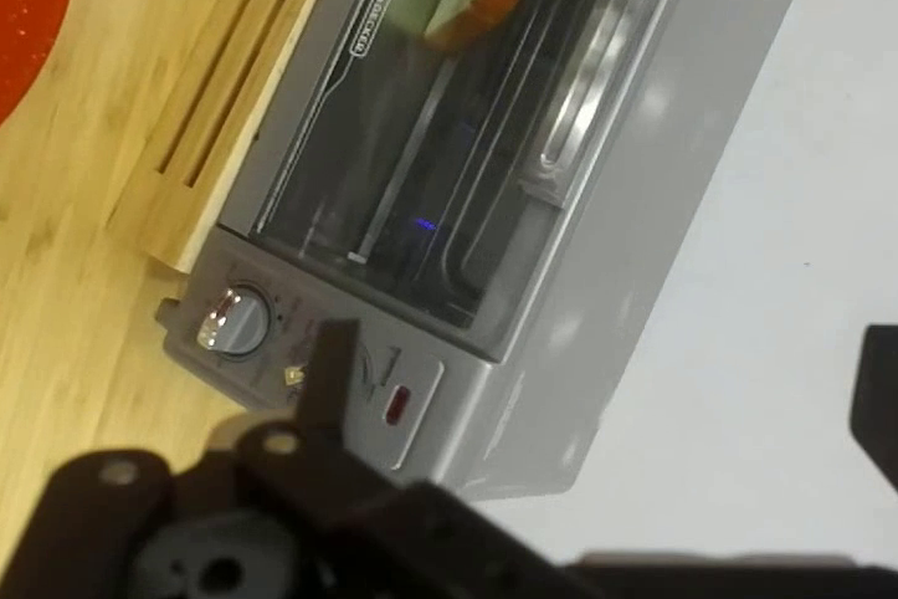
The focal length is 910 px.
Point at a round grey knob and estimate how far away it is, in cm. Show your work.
Position in the image: (232, 331)
Edges: (222, 353), (254, 290)
Apparent size = sqrt((254 - 222)^2 + (353 - 290)^2) = 71 px
Real size: about 3.9 cm
Depth = focal length * real size / apparent size = 910 * 3.9 / 71 = 50.0 cm
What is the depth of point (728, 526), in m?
0.82
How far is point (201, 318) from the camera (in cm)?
49.1
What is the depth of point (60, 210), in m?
0.51
